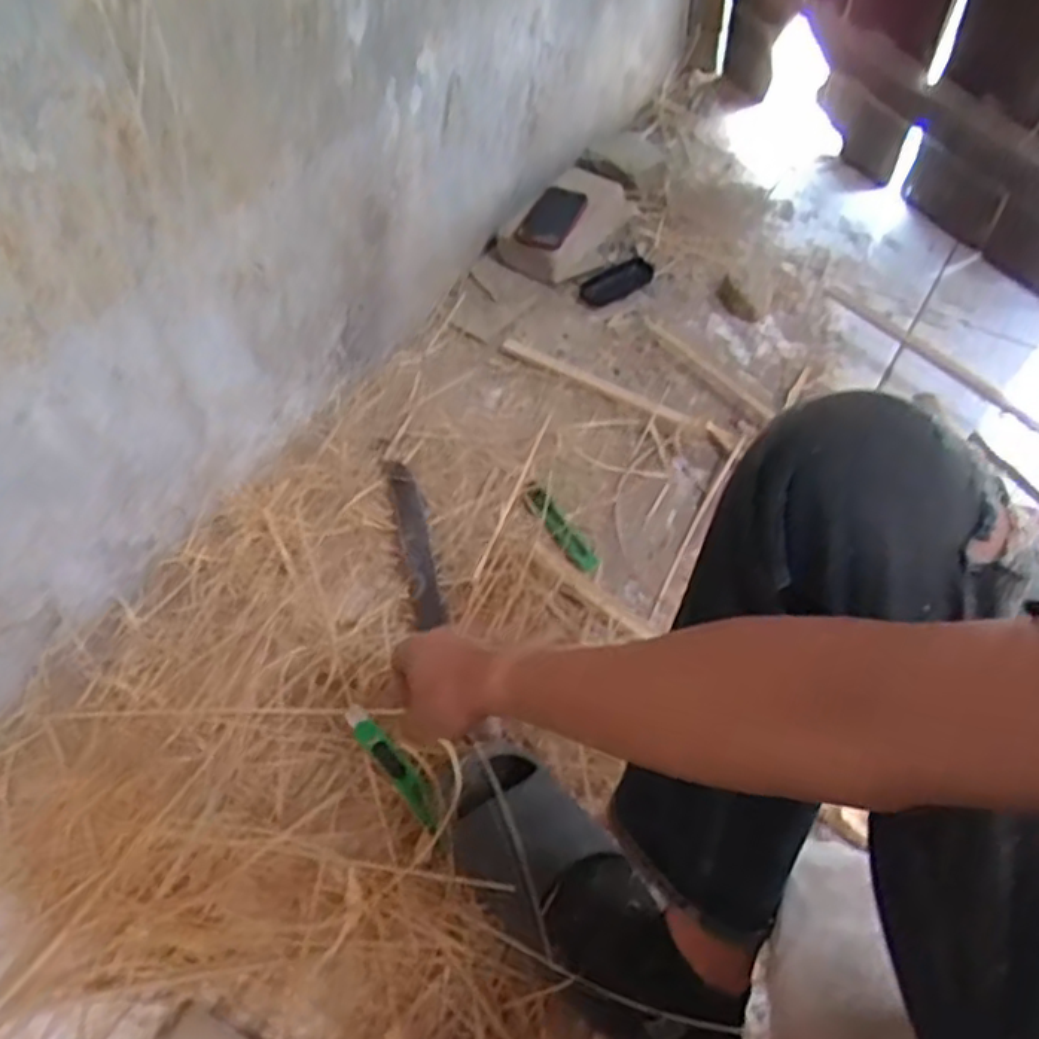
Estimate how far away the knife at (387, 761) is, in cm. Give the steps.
Edges: (350, 710), (438, 821)
Physical span across the line of sight ≈ 13.2 cm
Apparent span = √((438 - 350)² + (821 - 710)²) = 142 px
Focal length ≈ 890 px
Depth = focal length × physical span / apparent span = 890 × 13.2 / 142 = 82.7 cm
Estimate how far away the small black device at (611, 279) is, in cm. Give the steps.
Edges: (580, 301), (652, 264)
Physical span across the line of sight ≈ 11.8 cm
Apparent span = √((652 - 580)² + (301 - 264)²) = 81 px
Depth = focal length × physical span / apparent span = 890 × 11.8 / 81 = 129.7 cm
